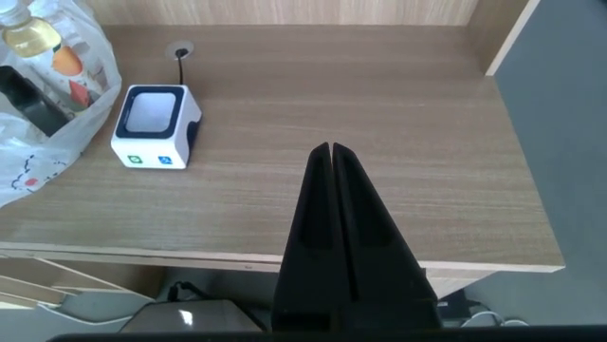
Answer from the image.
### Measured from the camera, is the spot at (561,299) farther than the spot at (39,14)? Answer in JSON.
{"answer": true}

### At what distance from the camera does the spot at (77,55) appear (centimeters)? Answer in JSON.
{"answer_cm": 47.8}

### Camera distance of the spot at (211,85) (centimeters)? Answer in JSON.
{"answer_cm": 56.2}

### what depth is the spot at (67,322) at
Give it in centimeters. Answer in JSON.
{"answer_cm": 102.4}

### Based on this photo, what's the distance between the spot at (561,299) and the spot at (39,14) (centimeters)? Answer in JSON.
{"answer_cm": 164.4}

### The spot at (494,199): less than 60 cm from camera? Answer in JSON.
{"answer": true}

